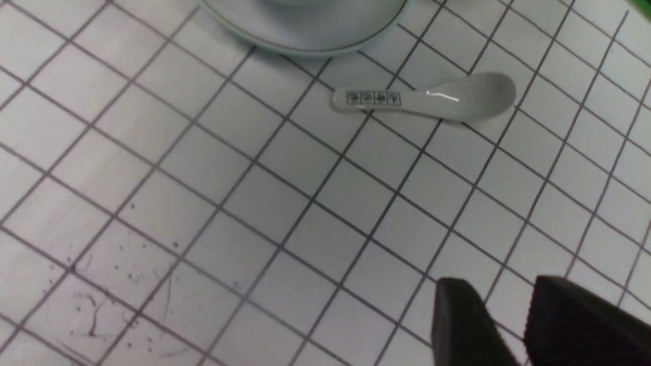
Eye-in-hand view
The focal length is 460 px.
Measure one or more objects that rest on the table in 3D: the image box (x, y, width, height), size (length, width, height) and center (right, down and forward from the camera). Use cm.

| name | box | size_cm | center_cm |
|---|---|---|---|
| white ceramic spoon | [332, 72, 184, 51] | [13.1, 3.4, 2.8] | [7.2, -5.9, 33.8] |

